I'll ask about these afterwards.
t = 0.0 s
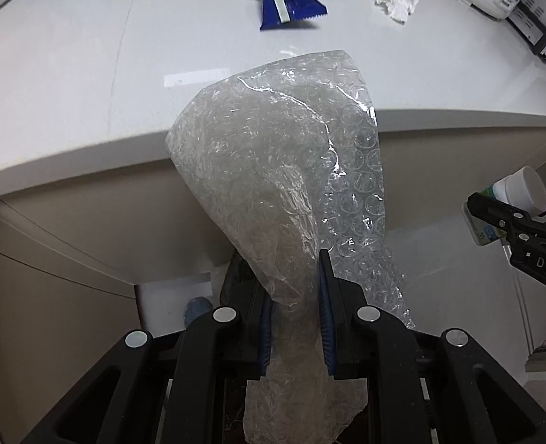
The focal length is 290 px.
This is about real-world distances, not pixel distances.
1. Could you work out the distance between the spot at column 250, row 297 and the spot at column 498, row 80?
roughly 46.9 cm
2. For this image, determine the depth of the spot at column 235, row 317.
7.7 cm from the camera.
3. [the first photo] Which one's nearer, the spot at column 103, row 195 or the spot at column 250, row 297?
The spot at column 250, row 297 is in front.
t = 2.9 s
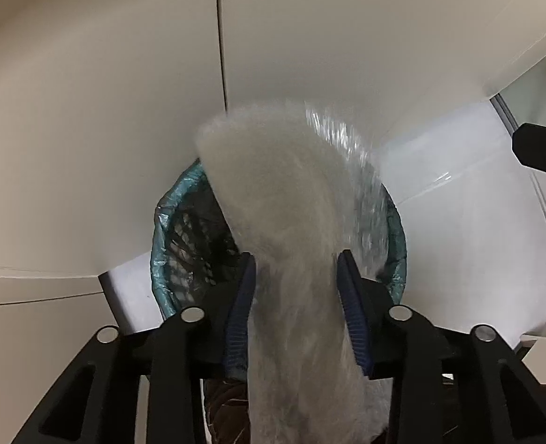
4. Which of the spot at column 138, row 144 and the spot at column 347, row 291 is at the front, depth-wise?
Pretty sure it's the spot at column 347, row 291.
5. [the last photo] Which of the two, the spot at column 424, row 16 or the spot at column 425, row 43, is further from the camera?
The spot at column 425, row 43, I'd say.
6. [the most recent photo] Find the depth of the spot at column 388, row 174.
Its depth is about 86.9 cm.
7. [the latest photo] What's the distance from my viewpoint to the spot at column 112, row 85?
Close to 14.4 cm.
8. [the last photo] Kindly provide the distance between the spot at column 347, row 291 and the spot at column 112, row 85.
Looks like 17.2 cm.
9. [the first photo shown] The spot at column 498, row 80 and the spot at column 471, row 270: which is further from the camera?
My answer is the spot at column 471, row 270.
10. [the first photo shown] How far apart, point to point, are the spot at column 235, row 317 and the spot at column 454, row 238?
138.5 cm
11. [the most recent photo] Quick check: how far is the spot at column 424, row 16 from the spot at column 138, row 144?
Roughly 28.9 cm in a straight line.
